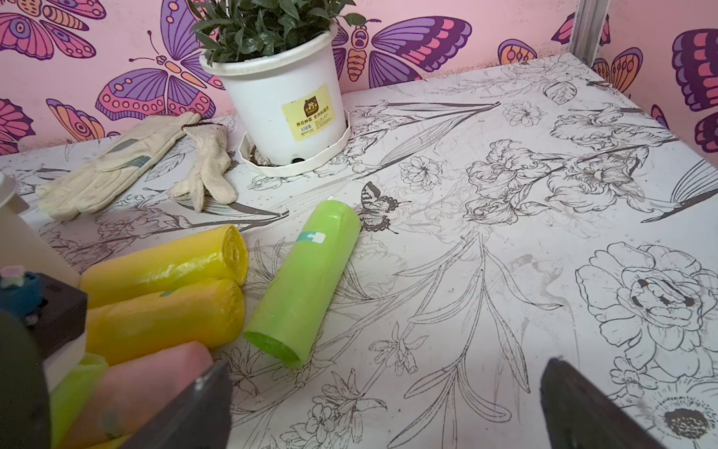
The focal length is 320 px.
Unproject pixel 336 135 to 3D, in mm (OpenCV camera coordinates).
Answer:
(-29, -116, 444)

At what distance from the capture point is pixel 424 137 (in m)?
0.436

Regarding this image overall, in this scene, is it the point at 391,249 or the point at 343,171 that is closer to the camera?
the point at 391,249

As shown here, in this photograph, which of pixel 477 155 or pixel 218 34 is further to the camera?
pixel 477 155

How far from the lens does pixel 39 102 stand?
0.638 metres

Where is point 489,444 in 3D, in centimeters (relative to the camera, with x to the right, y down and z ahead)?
(8.3, 12.8, 20.7)

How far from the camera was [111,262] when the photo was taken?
32.2cm

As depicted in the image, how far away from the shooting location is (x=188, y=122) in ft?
1.897

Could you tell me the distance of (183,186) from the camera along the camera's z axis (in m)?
0.450

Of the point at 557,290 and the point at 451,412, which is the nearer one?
the point at 451,412

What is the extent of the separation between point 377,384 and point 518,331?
0.113m

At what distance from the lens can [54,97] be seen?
2.071ft

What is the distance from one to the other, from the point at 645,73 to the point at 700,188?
237 millimetres

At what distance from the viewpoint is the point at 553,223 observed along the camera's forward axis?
30.0 cm

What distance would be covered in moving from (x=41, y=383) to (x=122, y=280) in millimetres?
246

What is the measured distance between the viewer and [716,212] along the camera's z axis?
26.6cm

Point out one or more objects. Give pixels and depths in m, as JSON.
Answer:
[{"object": "green roll", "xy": [305, 283], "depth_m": 0.266}]

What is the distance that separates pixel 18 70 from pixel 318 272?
708 millimetres
